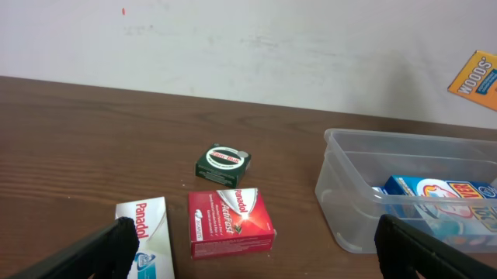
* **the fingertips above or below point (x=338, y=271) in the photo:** Above.
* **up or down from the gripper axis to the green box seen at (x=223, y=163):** Down.
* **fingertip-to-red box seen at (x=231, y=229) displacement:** 2 centimeters to the left, 13 centimeters down, 12 centimeters forward.
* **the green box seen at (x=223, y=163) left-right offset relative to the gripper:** 4 centimeters to the left.
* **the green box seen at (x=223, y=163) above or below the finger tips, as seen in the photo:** Above.
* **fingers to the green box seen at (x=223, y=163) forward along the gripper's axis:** 24 centimeters.
